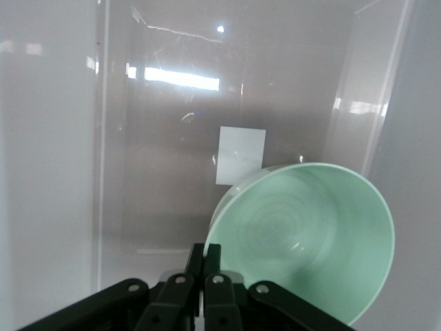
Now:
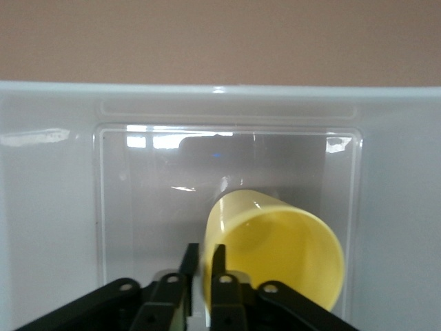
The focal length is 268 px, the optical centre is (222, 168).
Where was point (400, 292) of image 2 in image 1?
[419, 164]
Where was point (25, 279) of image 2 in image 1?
[6, 102]
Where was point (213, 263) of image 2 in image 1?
on the gripper
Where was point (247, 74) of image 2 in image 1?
out of view
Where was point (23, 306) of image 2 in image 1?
[4, 135]
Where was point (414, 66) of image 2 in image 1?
out of view
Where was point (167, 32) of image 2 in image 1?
out of view
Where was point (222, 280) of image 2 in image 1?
on the gripper
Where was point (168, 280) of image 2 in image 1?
on the gripper
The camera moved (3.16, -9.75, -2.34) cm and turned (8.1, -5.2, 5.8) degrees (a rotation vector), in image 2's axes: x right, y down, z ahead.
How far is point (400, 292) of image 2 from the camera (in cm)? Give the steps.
In image 1: (419, 164)
Lens distortion: small
Without the rotation = (419, 164) rotated by (-8.1, 5.2, -5.8) degrees = (460, 180)
Disparity in y = 180 - 292 = -112 px
Pixels from centre = 180 - 168 = 12 px
Depth = (focal length * move down - pixels from centre * move ahead) / disparity = (268 * (-9.75) - 12 * (-2.34)) / (-112) = (-2613 - (-28.08)) / (-112) = -2584.92 / (-112) = 23.1 cm
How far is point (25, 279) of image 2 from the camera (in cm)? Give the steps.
In image 1: (6, 102)
Lens distortion: small
Without the rotation = (6, 102) rotated by (-8.1, 5.2, -5.8) degrees = (44, 163)
Disparity in y = 163 - 279 = -116 px
Pixels from centre = 163 - 168 = -5 px
Depth = (focal length * move down - pixels from centre * move ahead) / disparity = (268 * (-9.75) - (-5) * (-2.34)) / (-116) = (-2613 - 11.7) / (-116) = -2624.7 / (-116) = 22.6 cm
